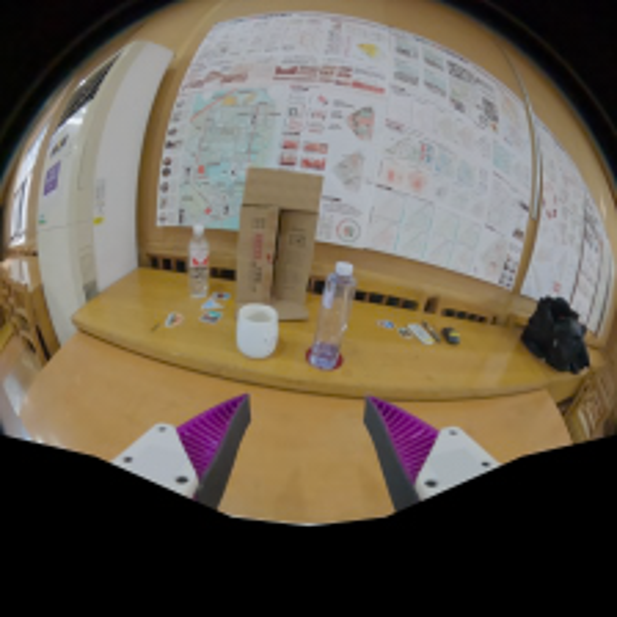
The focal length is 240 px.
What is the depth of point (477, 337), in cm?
79.0
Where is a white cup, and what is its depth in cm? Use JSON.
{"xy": [249, 331], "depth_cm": 48.1}
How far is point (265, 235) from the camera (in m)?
0.636
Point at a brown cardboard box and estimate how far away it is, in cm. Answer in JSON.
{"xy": [279, 213], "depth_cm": 65.6}
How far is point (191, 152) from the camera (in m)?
0.694
